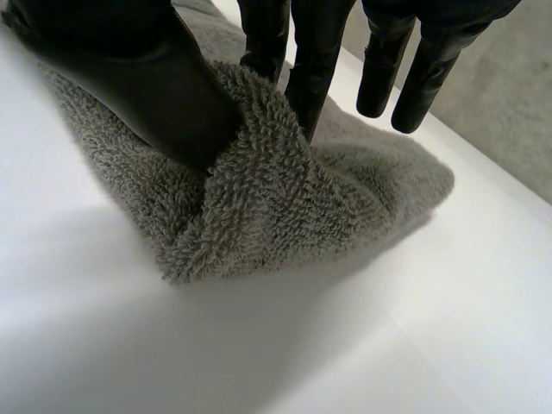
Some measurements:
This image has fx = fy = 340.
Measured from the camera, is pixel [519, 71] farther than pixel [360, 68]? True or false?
False.
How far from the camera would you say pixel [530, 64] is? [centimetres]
53.7 centimetres.
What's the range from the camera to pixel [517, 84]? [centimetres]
55.1 centimetres.
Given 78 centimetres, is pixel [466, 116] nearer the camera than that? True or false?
True.
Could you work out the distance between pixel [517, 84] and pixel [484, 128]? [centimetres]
8.2 centimetres.
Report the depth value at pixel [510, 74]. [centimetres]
55.7 centimetres.
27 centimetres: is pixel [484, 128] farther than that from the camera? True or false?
True.
